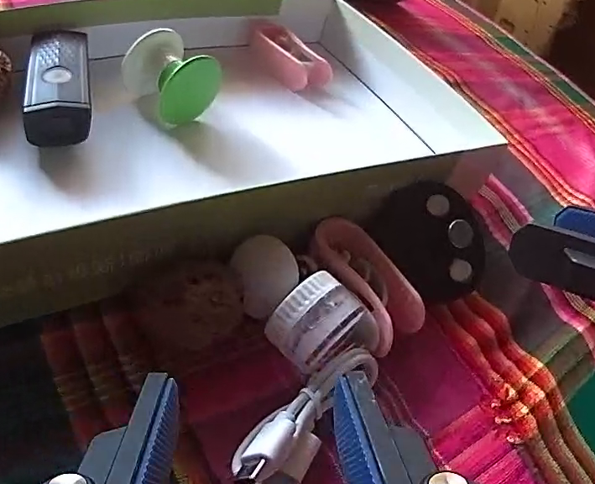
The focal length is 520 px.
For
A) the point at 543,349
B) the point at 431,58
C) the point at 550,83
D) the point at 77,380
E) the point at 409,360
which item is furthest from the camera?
the point at 550,83

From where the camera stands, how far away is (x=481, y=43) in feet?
1.406

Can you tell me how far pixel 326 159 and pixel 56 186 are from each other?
11.7cm

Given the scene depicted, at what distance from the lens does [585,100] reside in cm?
42.1

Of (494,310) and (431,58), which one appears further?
(431,58)

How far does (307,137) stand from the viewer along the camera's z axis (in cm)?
23.7

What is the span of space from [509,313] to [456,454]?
7.2 centimetres

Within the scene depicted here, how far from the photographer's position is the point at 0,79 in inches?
7.12

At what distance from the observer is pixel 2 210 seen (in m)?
0.161

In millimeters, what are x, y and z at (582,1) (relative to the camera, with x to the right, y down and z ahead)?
(619, -512, 901)

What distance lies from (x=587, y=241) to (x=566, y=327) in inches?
2.99

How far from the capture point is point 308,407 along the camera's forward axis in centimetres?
13.6

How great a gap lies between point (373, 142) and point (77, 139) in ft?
0.458

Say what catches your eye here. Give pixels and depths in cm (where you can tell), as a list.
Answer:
- white bottle [319, 319]: 14.3 cm
- white USB cable [281, 441]
- pink clip [289, 63]: 25.5 cm
- black three-button disc [436, 239]: 19.0 cm
- shallow white box [164, 235]: 14.1 cm

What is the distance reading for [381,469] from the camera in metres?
0.082

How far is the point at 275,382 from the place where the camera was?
0.151 m

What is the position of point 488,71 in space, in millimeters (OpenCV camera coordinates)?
(152, -135, 376)

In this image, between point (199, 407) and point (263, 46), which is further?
point (263, 46)
